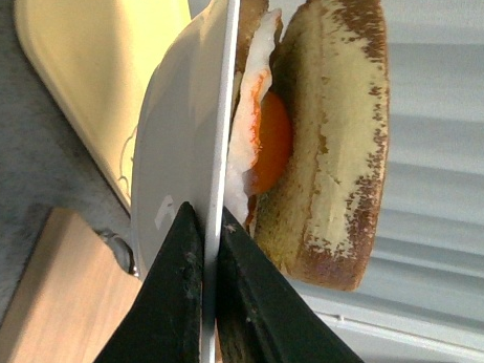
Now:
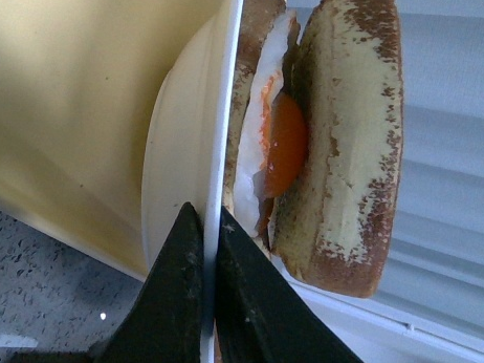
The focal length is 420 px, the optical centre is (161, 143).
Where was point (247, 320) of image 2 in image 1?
on the gripper
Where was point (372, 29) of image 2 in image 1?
moved
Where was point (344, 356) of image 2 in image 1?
on the gripper
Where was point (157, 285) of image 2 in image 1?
on the gripper
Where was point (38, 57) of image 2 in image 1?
[71, 52]
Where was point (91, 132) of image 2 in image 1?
[90, 92]
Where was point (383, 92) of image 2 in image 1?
moved
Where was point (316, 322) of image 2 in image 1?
on the gripper
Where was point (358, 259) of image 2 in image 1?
moved
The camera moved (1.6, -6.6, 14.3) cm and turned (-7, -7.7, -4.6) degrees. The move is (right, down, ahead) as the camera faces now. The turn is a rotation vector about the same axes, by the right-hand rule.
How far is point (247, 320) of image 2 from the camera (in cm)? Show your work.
Match in image 1: it moves with the camera, so can't triangulate
Depth by eye ≈ 6.7 cm
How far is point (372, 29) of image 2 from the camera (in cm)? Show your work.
Match in image 1: it moved, so can't triangulate
Depth by eye ≈ 11.6 cm
